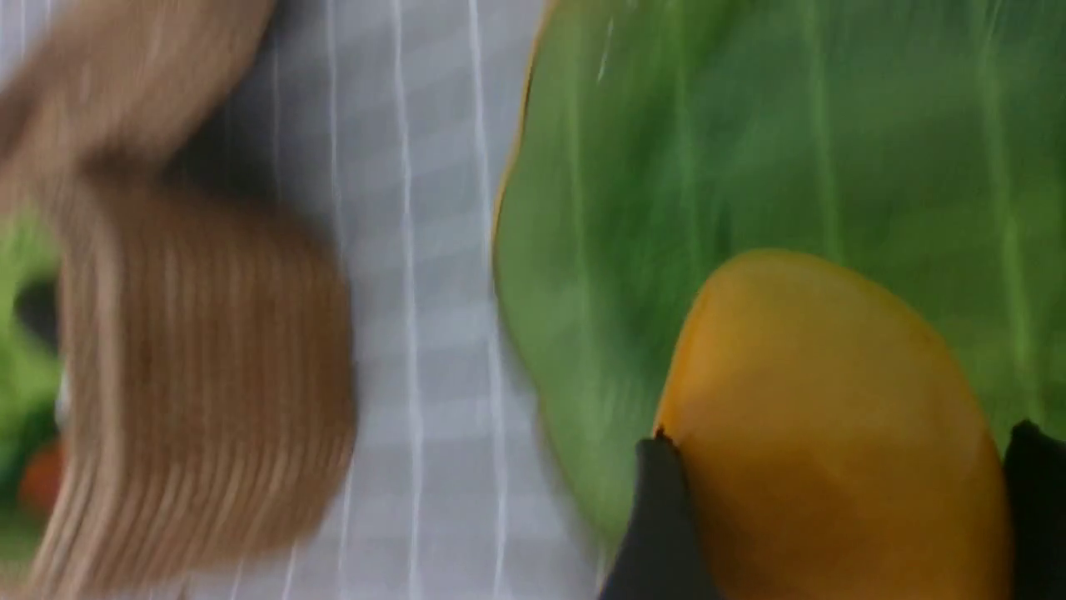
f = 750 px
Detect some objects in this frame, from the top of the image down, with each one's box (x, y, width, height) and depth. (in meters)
1. green leaf-shaped plate: [495, 0, 571, 541]; 0.232 m
2. brown wicker basket: [0, 176, 355, 424]; 0.323 m

